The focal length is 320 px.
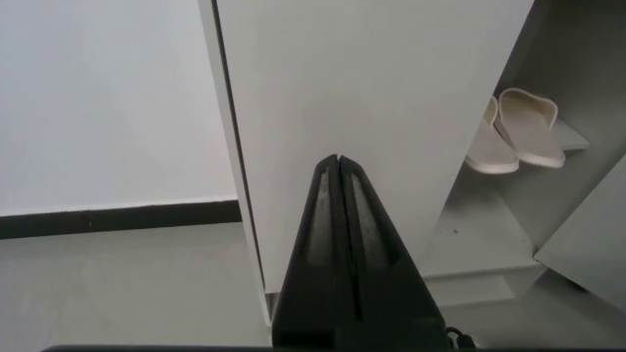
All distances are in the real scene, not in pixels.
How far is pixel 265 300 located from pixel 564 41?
695 mm

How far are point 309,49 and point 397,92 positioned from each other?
0.099 m

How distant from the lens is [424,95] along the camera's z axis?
324mm

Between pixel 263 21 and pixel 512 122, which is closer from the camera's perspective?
pixel 263 21

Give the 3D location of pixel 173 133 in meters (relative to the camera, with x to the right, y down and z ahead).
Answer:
(-0.296, -0.090, 0.692)

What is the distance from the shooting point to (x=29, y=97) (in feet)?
1.984

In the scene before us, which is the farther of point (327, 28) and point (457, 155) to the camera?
point (457, 155)

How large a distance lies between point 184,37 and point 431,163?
45.8 cm

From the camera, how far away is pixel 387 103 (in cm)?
32.3

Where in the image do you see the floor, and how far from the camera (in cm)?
(115,286), 75.4 cm

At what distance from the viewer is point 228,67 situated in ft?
0.889

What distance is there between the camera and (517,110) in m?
0.546

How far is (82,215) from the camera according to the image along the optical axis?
0.817m

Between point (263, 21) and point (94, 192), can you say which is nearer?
point (263, 21)

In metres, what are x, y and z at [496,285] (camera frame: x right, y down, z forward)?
(0.428, 0.254, 0.753)

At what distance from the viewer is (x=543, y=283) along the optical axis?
0.791 meters

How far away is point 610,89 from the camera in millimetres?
491

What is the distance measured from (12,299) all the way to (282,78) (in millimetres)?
871
